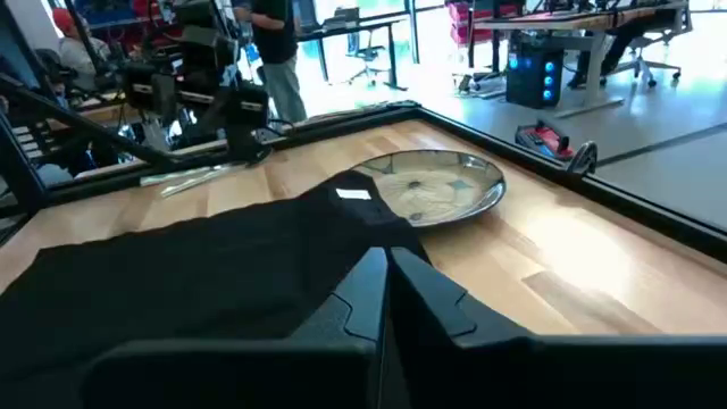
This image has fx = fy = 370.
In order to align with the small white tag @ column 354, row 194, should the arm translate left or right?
It's left for the small white tag @ column 354, row 194.
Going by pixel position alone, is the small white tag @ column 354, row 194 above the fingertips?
Yes.
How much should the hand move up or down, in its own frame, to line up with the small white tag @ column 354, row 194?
You'd move 0.100 m down.
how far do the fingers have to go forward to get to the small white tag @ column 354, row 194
About 0.355 m along the axis.
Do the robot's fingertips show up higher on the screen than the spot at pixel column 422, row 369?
Yes.
